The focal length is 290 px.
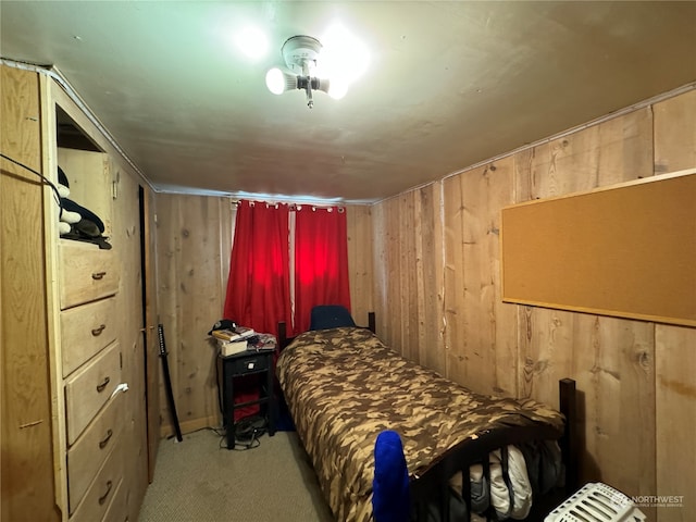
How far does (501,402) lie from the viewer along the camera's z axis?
1675mm

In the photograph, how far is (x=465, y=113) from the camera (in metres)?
1.36

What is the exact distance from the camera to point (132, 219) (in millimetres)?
1896

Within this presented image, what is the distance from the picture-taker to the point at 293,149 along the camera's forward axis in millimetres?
1750

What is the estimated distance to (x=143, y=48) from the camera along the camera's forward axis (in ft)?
2.94

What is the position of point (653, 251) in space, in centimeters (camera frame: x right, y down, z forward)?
(136, -4, 128)

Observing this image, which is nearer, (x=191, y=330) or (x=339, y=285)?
(x=191, y=330)

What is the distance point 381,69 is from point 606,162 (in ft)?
4.21

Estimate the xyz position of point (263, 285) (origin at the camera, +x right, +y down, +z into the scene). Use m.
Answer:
(-0.91, 0.26, 3.08)

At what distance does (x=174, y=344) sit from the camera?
2799 millimetres

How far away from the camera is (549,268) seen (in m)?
1.69

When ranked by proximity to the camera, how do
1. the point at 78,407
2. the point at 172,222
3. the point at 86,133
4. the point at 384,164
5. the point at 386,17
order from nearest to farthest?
1. the point at 386,17
2. the point at 78,407
3. the point at 86,133
4. the point at 384,164
5. the point at 172,222

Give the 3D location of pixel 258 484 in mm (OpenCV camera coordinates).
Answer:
(-664, 1654, 2117)

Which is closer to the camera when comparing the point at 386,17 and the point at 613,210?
the point at 386,17

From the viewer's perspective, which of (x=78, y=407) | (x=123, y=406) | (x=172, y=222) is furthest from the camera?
(x=172, y=222)

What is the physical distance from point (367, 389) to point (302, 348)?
2.99ft

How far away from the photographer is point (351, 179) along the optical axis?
2.50m

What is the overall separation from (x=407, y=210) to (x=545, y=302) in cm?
161

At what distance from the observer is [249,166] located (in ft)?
6.87

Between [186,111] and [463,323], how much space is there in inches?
89.5

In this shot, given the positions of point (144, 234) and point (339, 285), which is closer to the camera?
point (144, 234)

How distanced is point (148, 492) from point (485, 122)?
323 cm

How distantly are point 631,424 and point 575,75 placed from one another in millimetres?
1595
